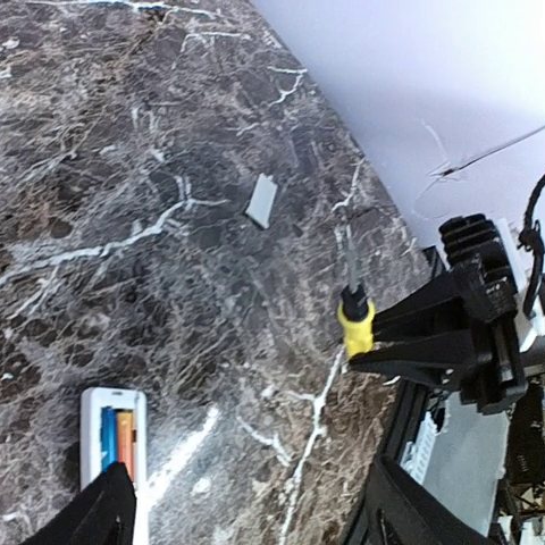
The blue battery at (109, 445) is not as close as the screwdriver at (357, 311) to which side edge of the photo, left or right? Right.
Approaching the blue battery at (109, 445) to sweep it over to the screwdriver at (357, 311): come at it from the left or right, in camera terms? Left.
